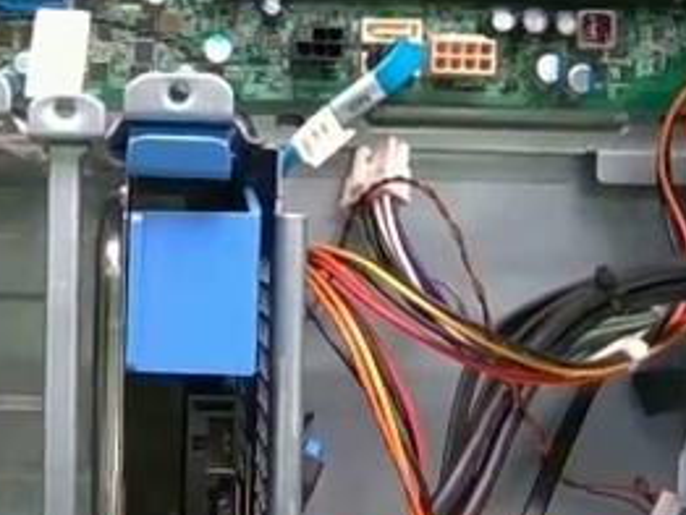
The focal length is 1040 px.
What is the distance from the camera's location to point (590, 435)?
344 millimetres

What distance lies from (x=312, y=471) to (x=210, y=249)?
155mm

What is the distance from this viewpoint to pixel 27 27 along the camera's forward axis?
0.29 metres

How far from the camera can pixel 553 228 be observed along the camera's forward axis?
0.34 metres

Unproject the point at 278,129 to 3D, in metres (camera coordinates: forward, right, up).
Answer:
(0.314, -0.020, 0.039)

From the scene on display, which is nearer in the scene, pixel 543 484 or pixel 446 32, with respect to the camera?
pixel 446 32

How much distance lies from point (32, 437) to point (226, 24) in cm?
13.9

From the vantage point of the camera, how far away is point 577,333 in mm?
285

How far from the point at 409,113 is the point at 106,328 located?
0.17m

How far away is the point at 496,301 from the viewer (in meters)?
0.33

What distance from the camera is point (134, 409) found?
168 millimetres

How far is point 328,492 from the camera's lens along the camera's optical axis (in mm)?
327

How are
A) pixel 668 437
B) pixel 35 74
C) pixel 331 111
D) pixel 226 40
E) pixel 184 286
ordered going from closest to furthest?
pixel 184 286
pixel 35 74
pixel 331 111
pixel 226 40
pixel 668 437

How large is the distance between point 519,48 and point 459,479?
0.13 metres

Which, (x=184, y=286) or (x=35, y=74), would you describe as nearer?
(x=184, y=286)

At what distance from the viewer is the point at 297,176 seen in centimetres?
31.7

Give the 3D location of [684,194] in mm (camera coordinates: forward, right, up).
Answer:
(334, 102, 19)
